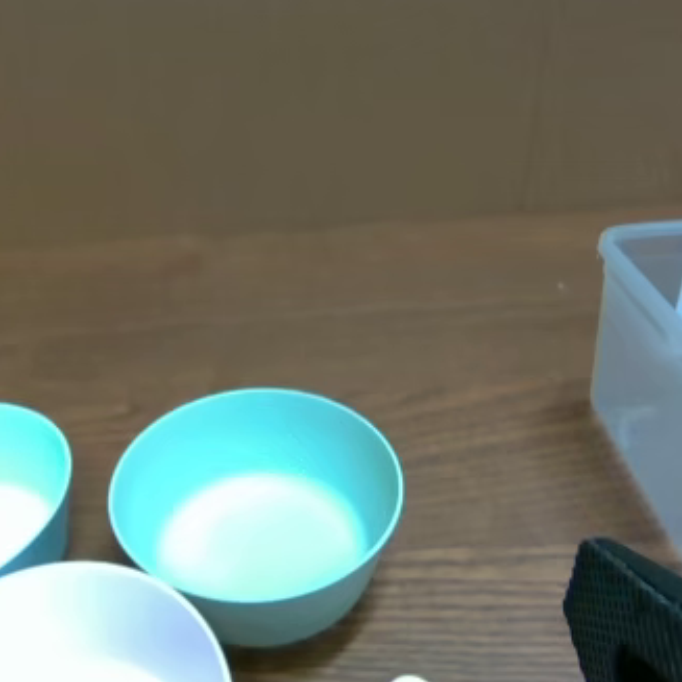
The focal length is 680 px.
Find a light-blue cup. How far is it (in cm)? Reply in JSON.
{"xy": [255, 484], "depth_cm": 33.2}
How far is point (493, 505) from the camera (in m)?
0.317
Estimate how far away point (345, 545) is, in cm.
30.0
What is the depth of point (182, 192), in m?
0.596
